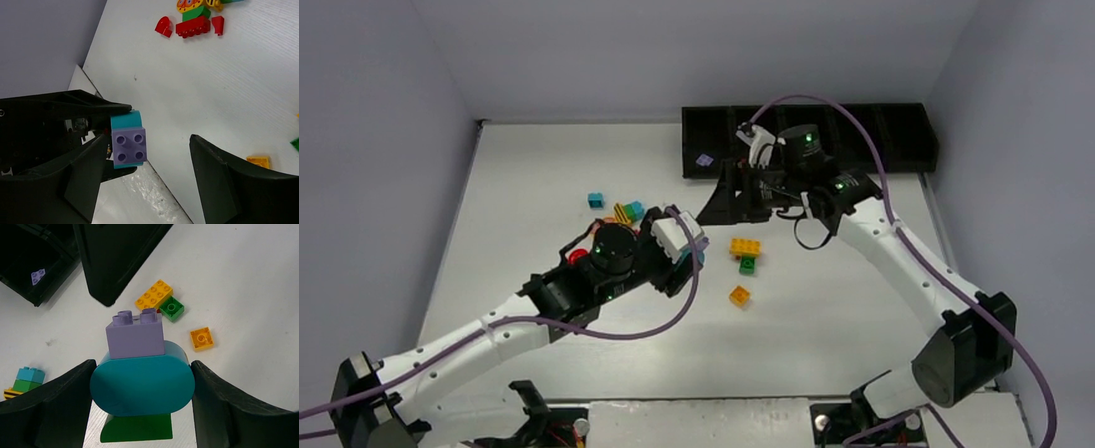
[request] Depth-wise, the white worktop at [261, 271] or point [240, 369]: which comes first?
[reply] point [240, 369]
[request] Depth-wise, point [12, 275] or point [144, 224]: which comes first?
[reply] point [144, 224]
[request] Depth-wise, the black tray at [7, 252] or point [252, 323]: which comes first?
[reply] point [252, 323]
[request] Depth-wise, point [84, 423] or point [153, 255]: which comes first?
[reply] point [84, 423]
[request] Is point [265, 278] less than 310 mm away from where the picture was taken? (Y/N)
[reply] N
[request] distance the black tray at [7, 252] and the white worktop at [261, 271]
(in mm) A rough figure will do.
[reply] about 536 mm
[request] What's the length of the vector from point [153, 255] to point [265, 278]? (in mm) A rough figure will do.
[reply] about 217 mm
